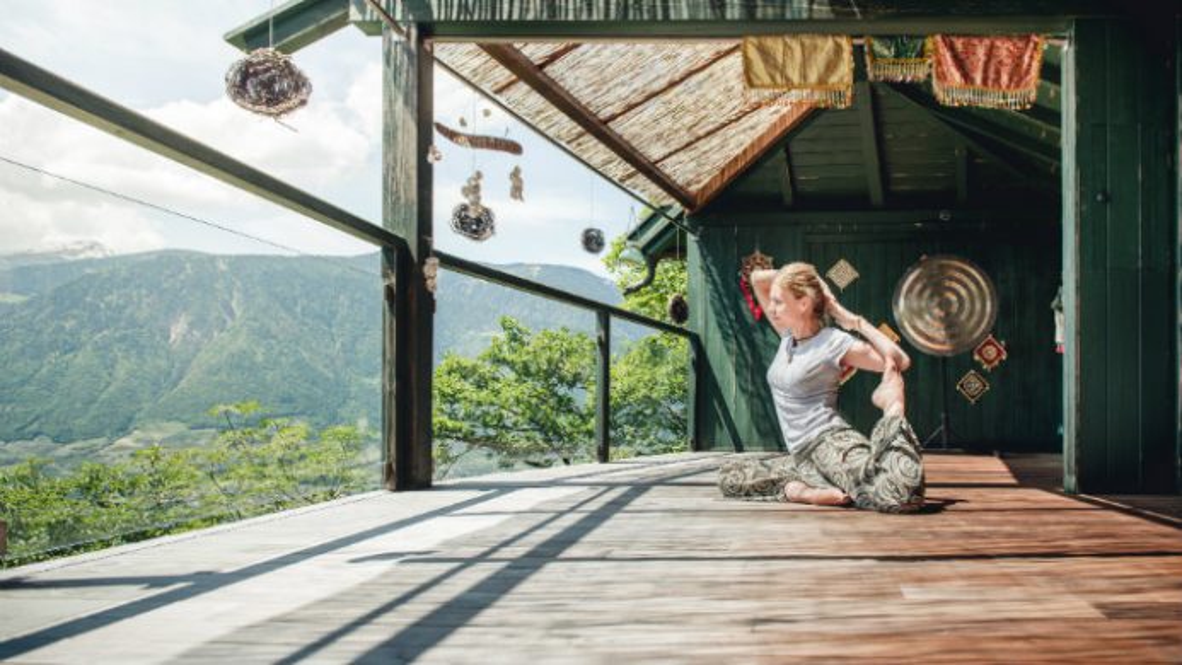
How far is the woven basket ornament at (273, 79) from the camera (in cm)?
347.5
